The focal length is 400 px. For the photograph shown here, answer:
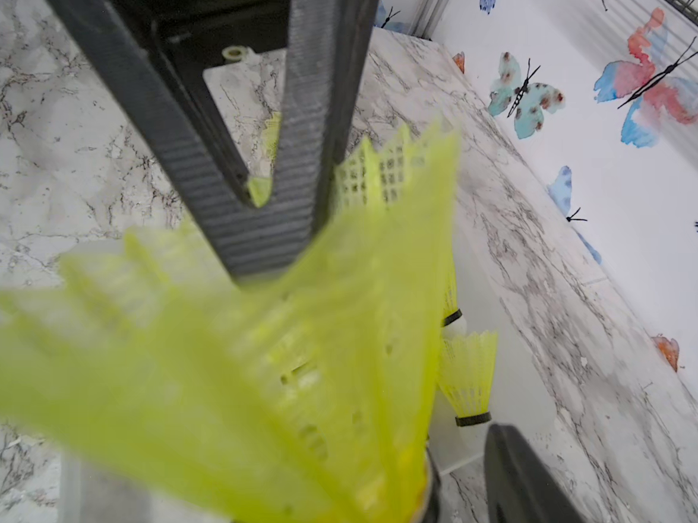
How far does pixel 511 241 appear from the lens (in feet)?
1.52

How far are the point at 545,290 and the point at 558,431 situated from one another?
0.15m

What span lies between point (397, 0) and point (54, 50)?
1.787ft

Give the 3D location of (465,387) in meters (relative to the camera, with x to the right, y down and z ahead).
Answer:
(0.086, 0.085, 0.290)

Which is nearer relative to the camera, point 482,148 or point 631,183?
point 631,183

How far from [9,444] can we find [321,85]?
25.9 centimetres

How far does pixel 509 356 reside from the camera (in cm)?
31.3

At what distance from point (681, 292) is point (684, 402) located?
114 millimetres

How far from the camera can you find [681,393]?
42.5 cm

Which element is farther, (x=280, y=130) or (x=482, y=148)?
(x=482, y=148)

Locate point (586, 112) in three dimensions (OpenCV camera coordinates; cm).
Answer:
(32.6, -19.1, 49.9)

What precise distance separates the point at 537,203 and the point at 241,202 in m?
0.55

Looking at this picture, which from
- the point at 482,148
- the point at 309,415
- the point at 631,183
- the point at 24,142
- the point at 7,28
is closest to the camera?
the point at 309,415

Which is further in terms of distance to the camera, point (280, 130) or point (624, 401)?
point (624, 401)

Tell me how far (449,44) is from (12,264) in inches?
27.22

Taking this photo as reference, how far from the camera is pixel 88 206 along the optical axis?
12.32 inches

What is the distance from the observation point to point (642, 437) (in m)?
0.37

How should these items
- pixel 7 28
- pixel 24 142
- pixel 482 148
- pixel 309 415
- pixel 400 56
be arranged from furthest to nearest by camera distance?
pixel 400 56
pixel 482 148
pixel 7 28
pixel 24 142
pixel 309 415

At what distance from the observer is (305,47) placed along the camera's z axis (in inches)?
2.56

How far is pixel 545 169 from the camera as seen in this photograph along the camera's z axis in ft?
1.84

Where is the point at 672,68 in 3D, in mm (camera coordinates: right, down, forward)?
(377, -210, 408)

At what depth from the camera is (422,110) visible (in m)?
0.56

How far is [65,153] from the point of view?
330 mm
